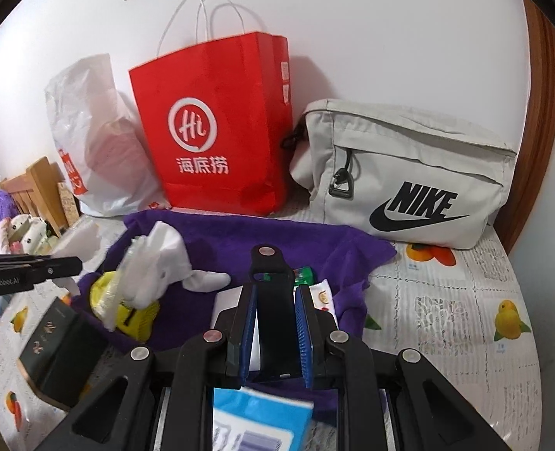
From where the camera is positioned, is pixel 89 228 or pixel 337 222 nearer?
pixel 89 228

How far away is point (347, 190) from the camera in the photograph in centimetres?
29.4

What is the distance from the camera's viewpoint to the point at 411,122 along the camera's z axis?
0.244 metres

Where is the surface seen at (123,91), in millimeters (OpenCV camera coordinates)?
(-356, -315, 405)

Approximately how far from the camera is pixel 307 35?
293 millimetres

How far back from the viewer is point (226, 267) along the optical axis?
0.979 ft

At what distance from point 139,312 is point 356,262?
9.68 inches

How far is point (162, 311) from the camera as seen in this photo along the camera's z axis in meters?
0.246

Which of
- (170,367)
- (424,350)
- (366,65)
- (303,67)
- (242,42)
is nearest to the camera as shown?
(170,367)

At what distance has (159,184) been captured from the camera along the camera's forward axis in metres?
0.427

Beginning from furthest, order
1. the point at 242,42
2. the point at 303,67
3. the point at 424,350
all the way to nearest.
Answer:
the point at 303,67 > the point at 242,42 > the point at 424,350

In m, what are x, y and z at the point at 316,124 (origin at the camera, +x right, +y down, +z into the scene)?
(0.051, -0.131, 0.286)

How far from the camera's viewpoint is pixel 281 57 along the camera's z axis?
0.283 metres

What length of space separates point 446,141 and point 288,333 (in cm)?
29.5

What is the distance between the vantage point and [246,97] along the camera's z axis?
0.265m

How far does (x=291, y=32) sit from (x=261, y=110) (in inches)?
6.99

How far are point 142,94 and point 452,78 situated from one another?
51.1cm

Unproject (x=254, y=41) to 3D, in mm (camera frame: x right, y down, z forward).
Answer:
(-27, -218, 219)

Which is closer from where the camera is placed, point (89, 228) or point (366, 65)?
point (89, 228)

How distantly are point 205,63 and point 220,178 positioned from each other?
0.174m

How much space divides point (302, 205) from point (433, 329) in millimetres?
281

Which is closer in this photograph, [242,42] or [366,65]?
[242,42]

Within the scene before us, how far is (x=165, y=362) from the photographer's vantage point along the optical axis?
63 mm
